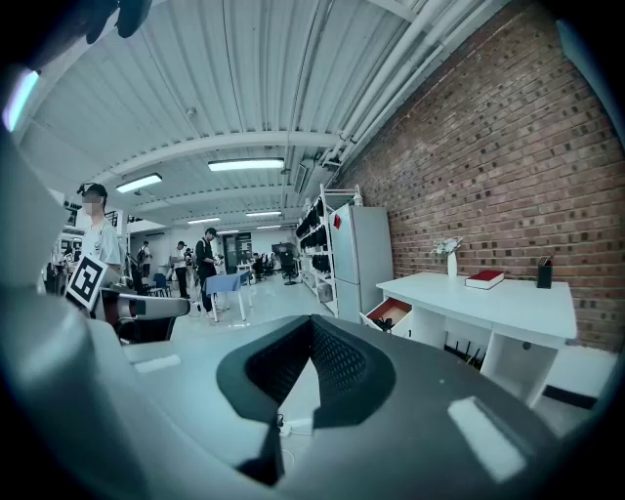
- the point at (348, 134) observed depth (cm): 162.6
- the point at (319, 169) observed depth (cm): 260.7
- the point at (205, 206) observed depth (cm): 417.1
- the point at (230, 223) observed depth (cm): 485.7
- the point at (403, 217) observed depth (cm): 146.7
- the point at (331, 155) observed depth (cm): 214.1
